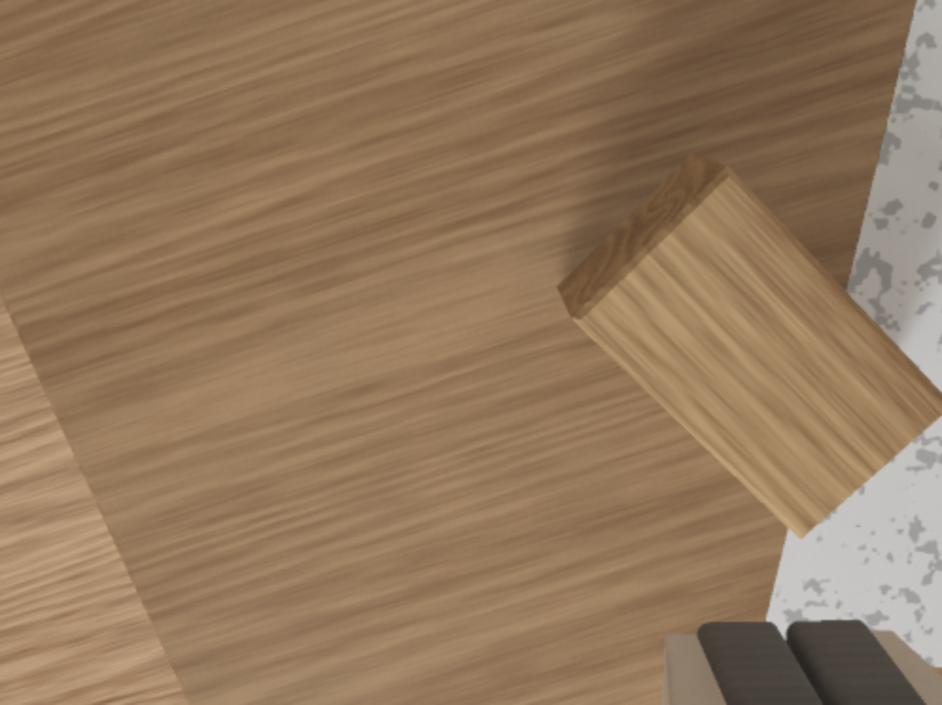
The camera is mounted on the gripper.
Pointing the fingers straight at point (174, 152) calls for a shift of 9.3 cm to the left and 4.7 cm up.
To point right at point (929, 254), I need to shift 7.3 cm to the right and 2.4 cm up.
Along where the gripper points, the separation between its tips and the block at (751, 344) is 9.8 cm.
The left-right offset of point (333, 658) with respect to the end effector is 6.4 cm to the left.
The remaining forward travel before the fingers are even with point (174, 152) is 12.7 cm.
